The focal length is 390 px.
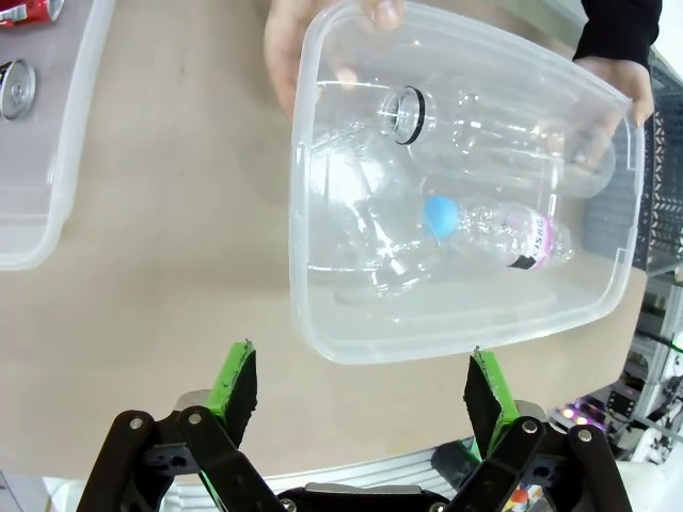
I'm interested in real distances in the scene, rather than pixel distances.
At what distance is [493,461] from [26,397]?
16.93 inches

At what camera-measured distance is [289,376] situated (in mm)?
390

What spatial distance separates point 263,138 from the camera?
332 millimetres

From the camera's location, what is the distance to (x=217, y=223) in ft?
1.092

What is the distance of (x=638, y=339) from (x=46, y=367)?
72.33 inches

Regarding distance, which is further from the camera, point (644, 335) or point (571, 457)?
point (644, 335)

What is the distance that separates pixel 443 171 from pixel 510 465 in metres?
0.286

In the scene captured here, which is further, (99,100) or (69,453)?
(69,453)

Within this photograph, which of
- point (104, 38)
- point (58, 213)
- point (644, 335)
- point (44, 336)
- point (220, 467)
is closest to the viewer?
point (220, 467)

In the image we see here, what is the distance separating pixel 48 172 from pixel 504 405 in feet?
1.211

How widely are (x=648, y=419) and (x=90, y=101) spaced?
1.998 m

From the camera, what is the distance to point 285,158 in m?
0.343

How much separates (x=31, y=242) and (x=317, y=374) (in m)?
0.318

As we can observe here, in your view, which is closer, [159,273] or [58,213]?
[58,213]

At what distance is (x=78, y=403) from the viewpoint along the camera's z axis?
1.024ft

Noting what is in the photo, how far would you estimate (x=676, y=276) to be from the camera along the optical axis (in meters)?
1.099

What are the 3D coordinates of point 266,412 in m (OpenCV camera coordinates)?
(-0.081, 0.162, 0.389)

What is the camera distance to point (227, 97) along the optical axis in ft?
1.025

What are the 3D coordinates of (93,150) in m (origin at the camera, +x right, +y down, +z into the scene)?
(-0.216, -0.096, 0.279)

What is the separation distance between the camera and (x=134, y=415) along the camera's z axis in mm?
95

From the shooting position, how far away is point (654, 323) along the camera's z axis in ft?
4.378

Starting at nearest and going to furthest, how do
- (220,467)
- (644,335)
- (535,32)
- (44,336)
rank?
1. (220,467)
2. (44,336)
3. (535,32)
4. (644,335)

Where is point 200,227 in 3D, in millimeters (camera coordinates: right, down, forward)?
(-126, -30, 328)
